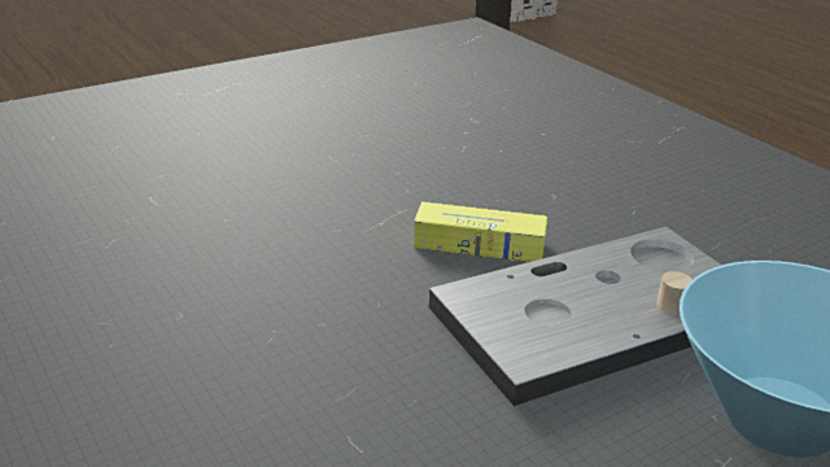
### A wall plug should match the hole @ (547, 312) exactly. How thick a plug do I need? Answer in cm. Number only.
2.9

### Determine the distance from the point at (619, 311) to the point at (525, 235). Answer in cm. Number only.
9.5

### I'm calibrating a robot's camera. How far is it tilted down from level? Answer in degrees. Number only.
31

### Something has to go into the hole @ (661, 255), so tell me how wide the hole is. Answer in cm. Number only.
4.2

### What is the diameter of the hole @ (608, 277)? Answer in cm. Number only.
1.7

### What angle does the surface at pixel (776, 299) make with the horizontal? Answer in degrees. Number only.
60

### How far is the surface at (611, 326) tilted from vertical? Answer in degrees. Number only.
90

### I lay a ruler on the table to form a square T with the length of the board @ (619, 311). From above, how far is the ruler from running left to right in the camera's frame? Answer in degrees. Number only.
63

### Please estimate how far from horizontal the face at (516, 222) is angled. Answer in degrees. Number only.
0

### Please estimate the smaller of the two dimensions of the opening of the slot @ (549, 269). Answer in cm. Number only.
1.2

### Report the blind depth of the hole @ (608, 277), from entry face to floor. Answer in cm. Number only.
0.5

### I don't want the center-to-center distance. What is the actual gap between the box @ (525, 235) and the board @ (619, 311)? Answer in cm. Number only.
1.4

